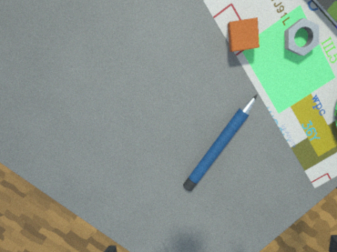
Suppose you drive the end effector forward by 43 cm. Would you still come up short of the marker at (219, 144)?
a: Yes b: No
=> b
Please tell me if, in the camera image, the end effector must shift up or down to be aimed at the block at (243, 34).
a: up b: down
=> a
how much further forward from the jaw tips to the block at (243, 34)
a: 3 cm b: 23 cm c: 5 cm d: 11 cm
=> b
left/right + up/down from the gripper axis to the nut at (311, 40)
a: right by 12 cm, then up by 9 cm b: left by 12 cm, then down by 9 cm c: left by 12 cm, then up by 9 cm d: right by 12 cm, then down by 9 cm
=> a
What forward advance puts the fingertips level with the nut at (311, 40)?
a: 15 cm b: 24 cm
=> b
